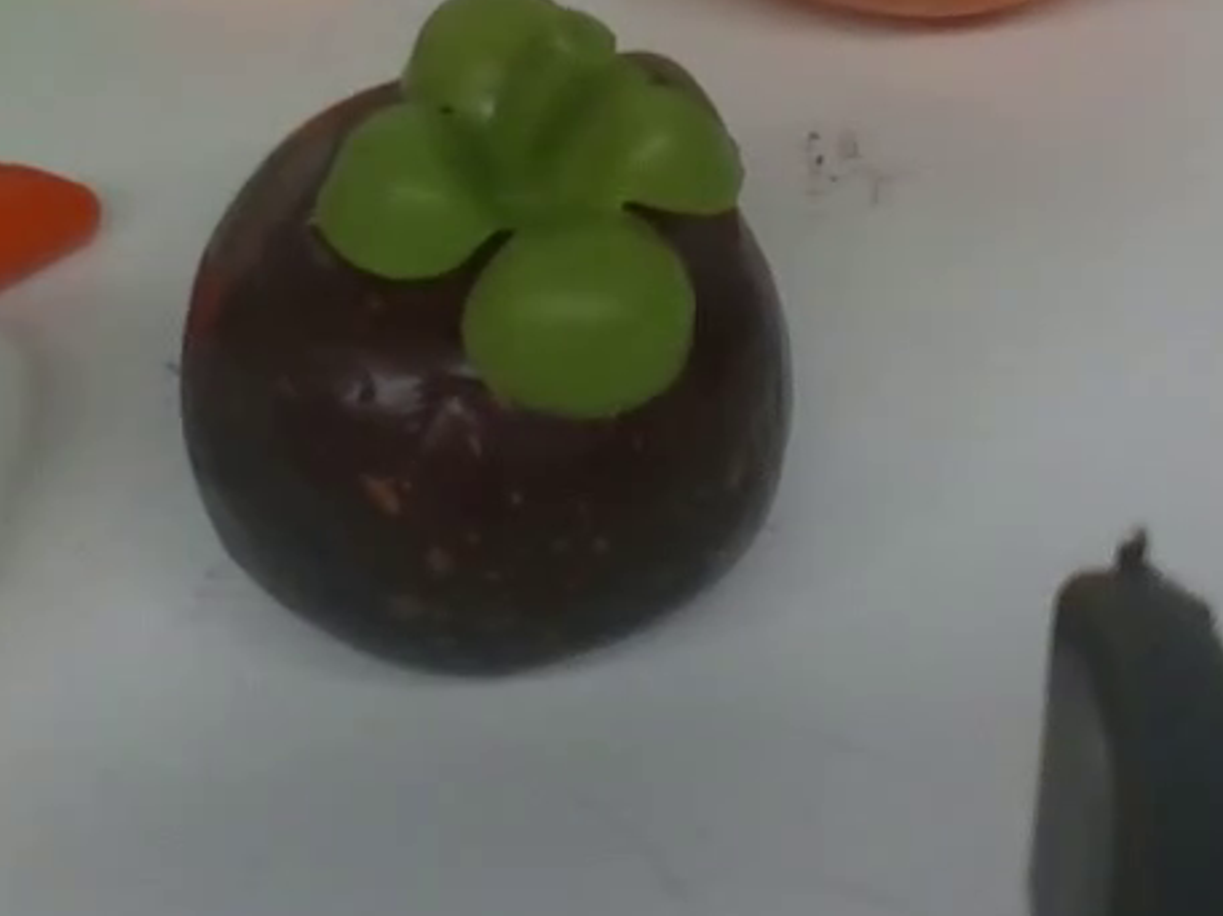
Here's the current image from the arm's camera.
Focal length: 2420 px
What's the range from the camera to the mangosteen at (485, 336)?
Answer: 22.3 centimeters
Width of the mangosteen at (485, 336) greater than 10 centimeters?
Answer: no
